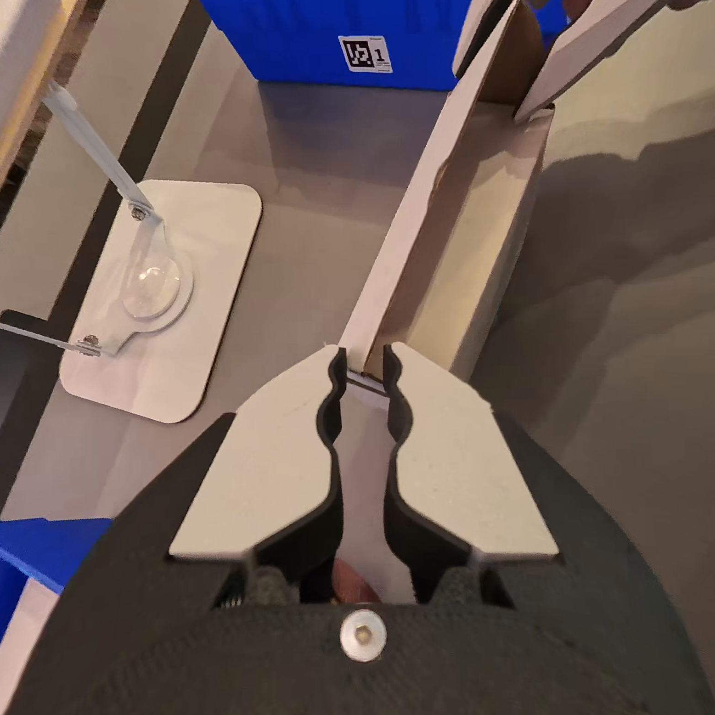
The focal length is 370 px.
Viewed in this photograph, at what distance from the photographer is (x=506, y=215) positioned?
0.166 m

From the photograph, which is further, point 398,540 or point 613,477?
point 613,477

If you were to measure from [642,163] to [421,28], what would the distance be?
18.2cm

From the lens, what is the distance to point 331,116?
0.352 m

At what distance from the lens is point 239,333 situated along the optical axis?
32.1cm

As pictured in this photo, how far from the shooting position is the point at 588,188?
267 mm

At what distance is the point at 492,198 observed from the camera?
17.0 centimetres

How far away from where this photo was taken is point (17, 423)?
1.210 feet

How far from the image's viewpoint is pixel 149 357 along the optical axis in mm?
338

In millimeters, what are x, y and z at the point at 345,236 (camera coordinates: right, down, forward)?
(-10, -99, 315)

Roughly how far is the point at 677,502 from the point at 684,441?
36 millimetres

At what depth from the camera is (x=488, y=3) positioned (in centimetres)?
16.0

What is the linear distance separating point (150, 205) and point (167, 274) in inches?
2.72

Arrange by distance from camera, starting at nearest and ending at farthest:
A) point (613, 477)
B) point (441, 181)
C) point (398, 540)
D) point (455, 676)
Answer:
1. point (455, 676)
2. point (398, 540)
3. point (441, 181)
4. point (613, 477)

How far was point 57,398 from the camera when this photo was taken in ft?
1.186

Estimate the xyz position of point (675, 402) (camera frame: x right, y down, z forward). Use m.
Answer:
(0.192, 0.028, 0.217)

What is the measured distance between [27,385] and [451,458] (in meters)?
0.460

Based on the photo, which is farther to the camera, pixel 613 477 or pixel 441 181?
pixel 613 477

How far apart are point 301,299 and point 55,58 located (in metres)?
0.192

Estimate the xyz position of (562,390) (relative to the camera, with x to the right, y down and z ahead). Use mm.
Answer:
(134, 22, 237)

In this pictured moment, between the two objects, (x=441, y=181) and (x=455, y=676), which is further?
(x=441, y=181)

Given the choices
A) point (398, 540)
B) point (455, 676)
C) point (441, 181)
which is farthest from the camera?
point (441, 181)

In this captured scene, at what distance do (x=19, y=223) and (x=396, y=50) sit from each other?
453 mm
